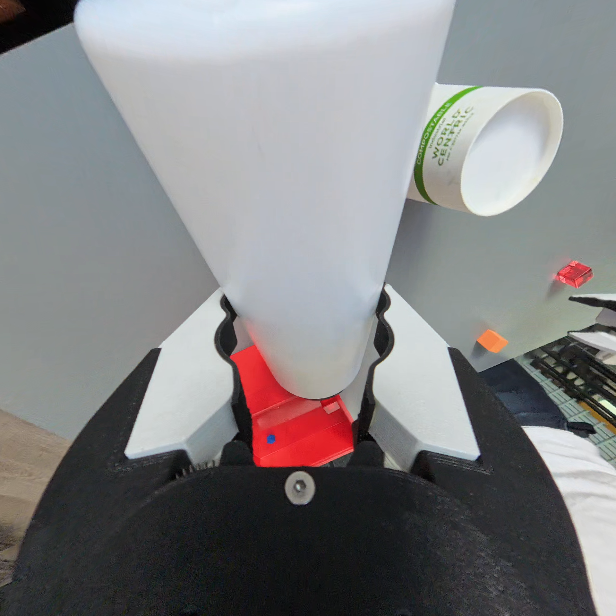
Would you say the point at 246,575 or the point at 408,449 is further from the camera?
the point at 408,449

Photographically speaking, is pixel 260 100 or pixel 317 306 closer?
pixel 260 100

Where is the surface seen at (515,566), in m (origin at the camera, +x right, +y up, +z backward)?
(0.033, -0.041, -0.041)

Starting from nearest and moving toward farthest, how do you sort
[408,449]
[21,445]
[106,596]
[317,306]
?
[106,596] < [408,449] < [317,306] < [21,445]

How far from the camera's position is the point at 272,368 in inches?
6.63

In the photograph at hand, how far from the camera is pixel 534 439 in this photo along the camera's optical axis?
0.43 metres

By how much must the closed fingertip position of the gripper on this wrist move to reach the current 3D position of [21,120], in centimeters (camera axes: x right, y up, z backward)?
(-18.5, 10.7, -1.5)

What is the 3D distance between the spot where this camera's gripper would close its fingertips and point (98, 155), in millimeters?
182

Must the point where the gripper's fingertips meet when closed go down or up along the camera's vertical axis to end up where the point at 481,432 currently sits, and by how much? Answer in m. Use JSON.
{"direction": "down", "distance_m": 0.045}

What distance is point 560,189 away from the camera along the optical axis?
11.78 inches

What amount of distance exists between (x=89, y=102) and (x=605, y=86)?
17.26 inches

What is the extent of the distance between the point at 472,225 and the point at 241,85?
1.076 feet

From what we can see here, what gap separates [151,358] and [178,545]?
57mm

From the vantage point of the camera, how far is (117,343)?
27.7cm

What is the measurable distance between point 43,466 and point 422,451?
7.279 feet

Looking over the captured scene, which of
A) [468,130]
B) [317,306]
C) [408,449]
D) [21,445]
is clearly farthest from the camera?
[21,445]

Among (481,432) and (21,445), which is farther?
(21,445)

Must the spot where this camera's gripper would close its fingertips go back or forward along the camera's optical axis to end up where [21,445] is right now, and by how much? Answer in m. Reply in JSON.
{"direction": "forward", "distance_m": 1.167}

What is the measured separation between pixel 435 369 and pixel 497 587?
0.05 meters

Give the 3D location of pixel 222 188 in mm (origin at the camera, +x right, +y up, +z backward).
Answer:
(-22, 31, -67)

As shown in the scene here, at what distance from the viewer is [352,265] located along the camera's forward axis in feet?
0.30

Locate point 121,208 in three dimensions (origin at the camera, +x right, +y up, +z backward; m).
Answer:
(-0.151, 0.081, -0.209)

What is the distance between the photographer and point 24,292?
226mm

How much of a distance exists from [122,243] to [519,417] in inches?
25.83

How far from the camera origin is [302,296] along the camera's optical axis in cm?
9.5

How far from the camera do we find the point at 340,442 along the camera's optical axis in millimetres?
461

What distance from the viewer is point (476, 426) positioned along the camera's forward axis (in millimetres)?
64
